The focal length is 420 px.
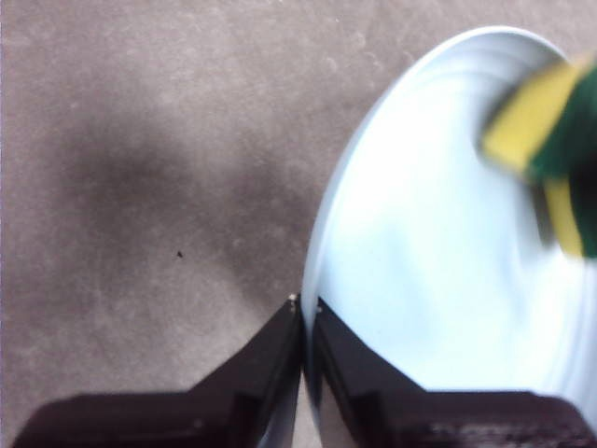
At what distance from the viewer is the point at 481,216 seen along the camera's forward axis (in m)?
0.184

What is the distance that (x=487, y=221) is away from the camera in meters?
0.186

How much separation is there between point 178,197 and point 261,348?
0.625 ft

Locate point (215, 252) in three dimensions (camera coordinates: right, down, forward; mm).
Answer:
(-56, 17, 263)

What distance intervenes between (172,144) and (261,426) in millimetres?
234

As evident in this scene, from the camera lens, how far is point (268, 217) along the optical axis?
0.914ft

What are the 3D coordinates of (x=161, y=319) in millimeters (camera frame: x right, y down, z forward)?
(-83, 55, 244)

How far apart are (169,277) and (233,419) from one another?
0.208 m

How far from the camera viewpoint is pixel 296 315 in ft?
0.374

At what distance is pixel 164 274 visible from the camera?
0.824ft

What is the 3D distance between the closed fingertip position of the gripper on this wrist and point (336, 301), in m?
0.021

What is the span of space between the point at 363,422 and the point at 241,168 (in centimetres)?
23.6

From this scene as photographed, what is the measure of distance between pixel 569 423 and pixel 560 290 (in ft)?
0.592

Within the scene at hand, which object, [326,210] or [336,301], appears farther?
[336,301]

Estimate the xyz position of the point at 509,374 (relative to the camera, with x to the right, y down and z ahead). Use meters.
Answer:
(0.090, 0.066, 0.188)

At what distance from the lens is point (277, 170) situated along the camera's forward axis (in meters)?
0.291

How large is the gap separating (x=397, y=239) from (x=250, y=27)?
9.39 inches

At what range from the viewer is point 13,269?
23.1 cm

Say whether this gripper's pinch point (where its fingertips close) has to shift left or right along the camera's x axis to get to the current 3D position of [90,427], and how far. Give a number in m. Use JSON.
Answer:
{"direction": "left", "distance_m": 0.027}

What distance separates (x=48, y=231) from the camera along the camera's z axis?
0.241 metres

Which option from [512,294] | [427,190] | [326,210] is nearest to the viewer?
[326,210]

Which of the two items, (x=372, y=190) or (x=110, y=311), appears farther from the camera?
(x=110, y=311)

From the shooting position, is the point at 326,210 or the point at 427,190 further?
the point at 427,190

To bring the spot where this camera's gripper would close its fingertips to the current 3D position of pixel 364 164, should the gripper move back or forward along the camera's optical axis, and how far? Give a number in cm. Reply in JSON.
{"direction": "forward", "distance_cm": 2.3}

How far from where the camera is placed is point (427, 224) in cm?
16.8

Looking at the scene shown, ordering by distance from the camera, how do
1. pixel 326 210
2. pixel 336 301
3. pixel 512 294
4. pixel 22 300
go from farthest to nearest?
pixel 22 300, pixel 512 294, pixel 336 301, pixel 326 210

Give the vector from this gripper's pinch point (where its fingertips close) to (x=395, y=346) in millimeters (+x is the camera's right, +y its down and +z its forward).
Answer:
(33, 16, 36)
